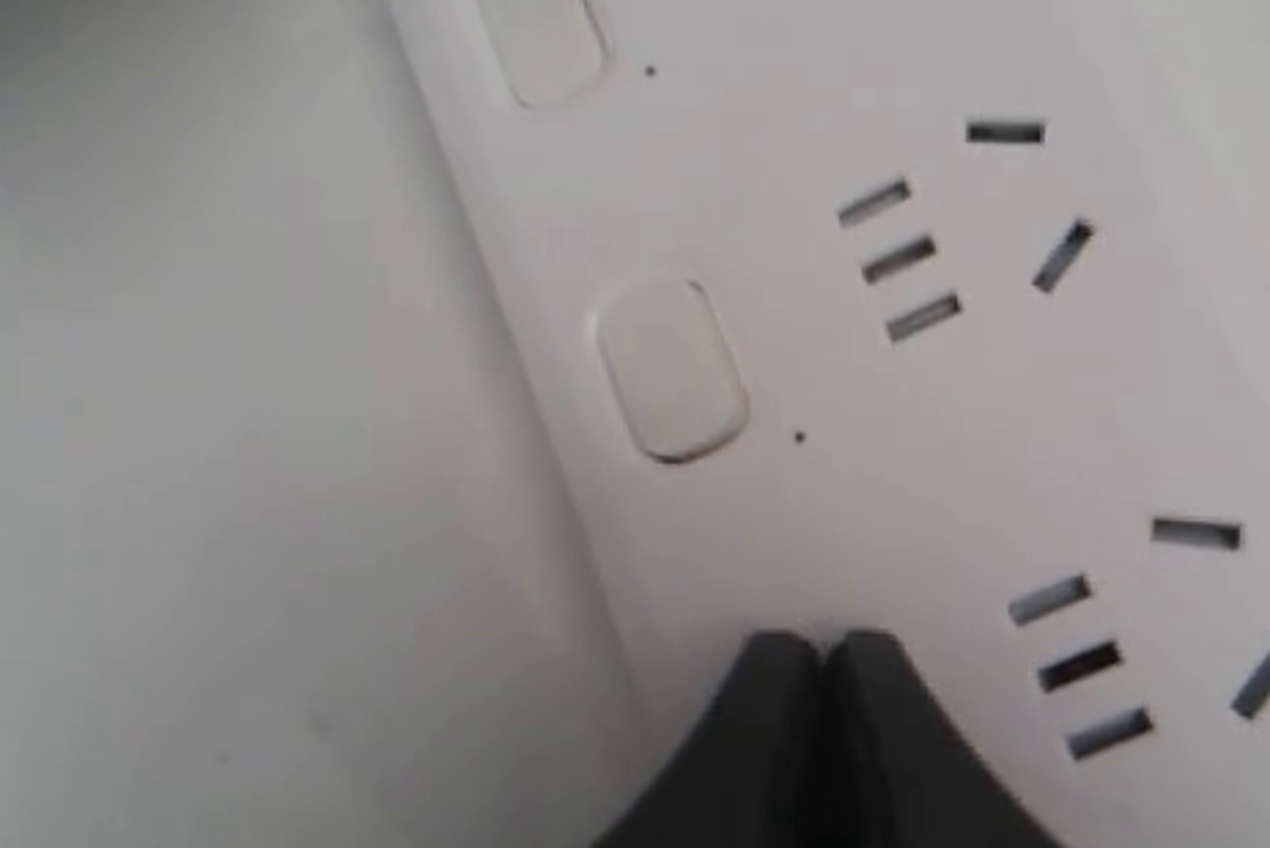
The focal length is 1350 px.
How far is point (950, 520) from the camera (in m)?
0.123
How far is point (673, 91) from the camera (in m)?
0.136
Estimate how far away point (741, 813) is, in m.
0.085
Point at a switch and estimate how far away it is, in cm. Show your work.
Location: (676, 369)
Edge pixels: (637, 286), (705, 454)
Apparent size = √((705 - 637)² + (454 - 286)²) = 181 px
Actual size ≈ 1.8 cm
Depth = focal length · actual size / apparent size = 1350 · 1.8 / 181 = 13.4 cm
